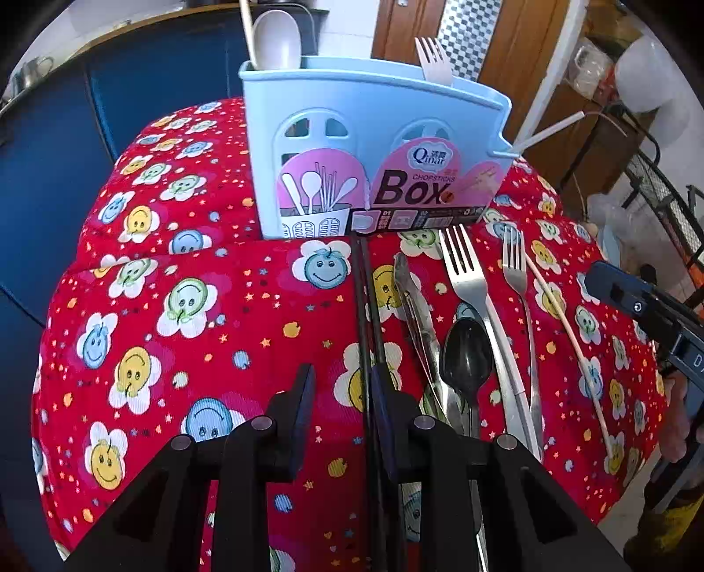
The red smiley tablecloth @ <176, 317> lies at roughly 0.13 metres from the camera.
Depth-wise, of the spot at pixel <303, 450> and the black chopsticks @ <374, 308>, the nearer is the spot at pixel <303, 450>.
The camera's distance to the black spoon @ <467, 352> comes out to 0.13 metres.
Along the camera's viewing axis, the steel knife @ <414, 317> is 0.15 metres out.
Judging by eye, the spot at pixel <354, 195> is 0.15 metres from the camera.
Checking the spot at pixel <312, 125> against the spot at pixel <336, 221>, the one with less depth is the spot at pixel <312, 125>.
